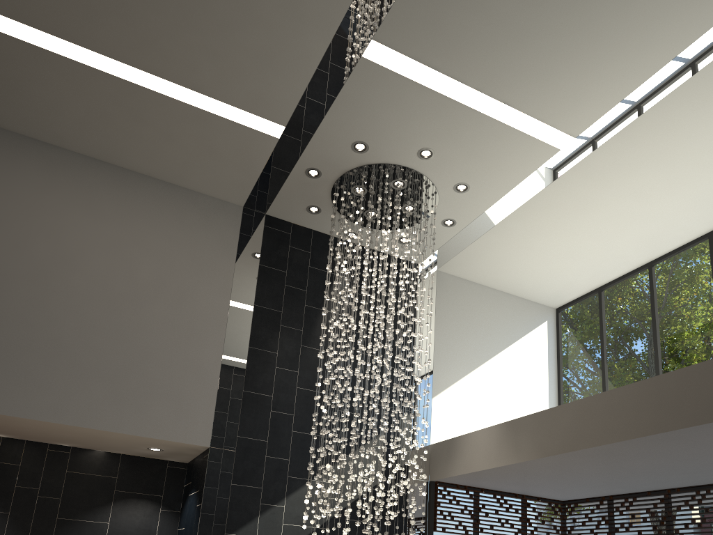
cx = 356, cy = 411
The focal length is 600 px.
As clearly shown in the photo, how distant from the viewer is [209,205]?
7.45 m

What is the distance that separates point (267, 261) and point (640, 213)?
4589 mm

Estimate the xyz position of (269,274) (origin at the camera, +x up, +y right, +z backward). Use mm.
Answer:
(1744, -1099, -7609)

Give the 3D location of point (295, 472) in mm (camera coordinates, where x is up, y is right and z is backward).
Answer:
(-728, -729, -7188)

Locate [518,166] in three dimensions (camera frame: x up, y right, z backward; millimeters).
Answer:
(2684, 1770, -6564)

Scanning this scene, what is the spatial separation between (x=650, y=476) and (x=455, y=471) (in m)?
2.18

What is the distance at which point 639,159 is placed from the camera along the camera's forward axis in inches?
249

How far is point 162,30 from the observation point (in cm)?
522

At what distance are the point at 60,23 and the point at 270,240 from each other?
3.13m

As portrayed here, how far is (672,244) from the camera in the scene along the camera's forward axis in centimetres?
778

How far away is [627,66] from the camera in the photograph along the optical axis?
5241 mm

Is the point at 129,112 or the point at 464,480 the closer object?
the point at 129,112

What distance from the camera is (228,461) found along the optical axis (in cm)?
686

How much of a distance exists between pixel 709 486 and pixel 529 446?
2.34m

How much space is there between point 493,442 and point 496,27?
4.05 metres

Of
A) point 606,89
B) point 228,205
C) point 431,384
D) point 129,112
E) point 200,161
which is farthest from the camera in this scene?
point 431,384

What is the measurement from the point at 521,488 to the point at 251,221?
497 centimetres

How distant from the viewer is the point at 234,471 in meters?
6.87

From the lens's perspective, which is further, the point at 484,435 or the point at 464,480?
the point at 464,480

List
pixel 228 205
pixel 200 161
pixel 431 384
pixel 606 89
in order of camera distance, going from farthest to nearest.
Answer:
pixel 431 384 > pixel 228 205 > pixel 200 161 > pixel 606 89

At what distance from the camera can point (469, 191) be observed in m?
7.03

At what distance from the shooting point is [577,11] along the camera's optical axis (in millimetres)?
4780
